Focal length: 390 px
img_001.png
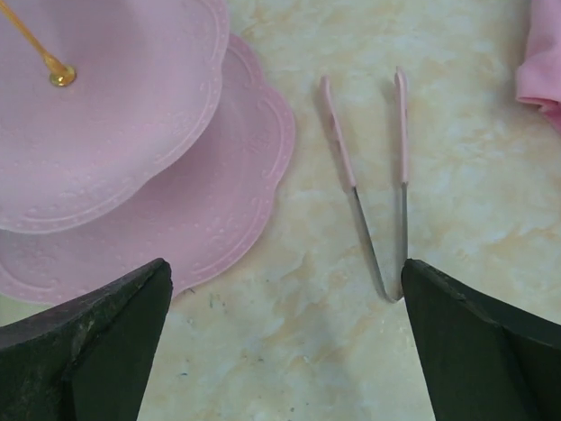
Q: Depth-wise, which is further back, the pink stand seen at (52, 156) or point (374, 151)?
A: point (374, 151)
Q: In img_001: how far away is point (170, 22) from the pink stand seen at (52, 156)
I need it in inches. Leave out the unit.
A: 4.0
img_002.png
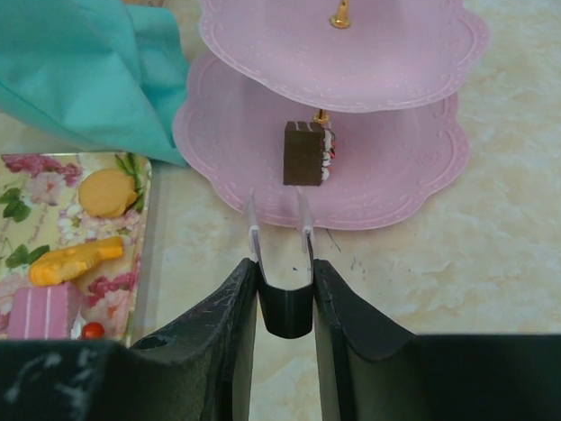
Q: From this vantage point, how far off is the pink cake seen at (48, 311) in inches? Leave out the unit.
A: 9.5
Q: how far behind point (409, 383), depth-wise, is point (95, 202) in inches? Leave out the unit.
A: 10.2
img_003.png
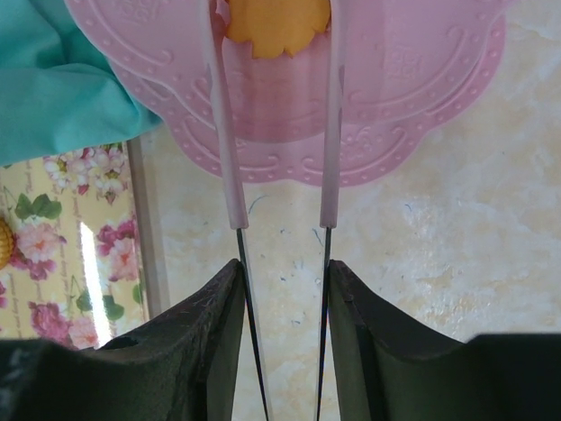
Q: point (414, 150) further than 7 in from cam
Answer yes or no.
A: yes
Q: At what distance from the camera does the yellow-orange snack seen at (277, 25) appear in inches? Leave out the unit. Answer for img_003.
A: 5.9
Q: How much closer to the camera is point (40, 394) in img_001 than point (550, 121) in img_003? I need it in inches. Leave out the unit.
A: 7.0
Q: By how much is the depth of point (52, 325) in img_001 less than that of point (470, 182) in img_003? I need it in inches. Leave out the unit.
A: 7.0
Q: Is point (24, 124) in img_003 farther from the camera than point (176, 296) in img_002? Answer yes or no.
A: no
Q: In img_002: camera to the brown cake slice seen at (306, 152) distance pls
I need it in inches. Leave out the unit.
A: 12.0
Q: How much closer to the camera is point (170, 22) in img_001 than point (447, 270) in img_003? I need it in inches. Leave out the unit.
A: 1.6
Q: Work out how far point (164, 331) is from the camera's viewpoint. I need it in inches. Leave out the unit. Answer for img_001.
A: 10.9
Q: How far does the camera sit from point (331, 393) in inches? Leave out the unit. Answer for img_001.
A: 9.7
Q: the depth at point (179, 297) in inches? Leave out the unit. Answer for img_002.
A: 11.0
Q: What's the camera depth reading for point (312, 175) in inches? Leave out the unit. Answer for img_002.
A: 12.5
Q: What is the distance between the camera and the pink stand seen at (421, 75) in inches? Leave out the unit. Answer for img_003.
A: 6.2
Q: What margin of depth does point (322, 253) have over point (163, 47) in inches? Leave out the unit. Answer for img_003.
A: 4.8
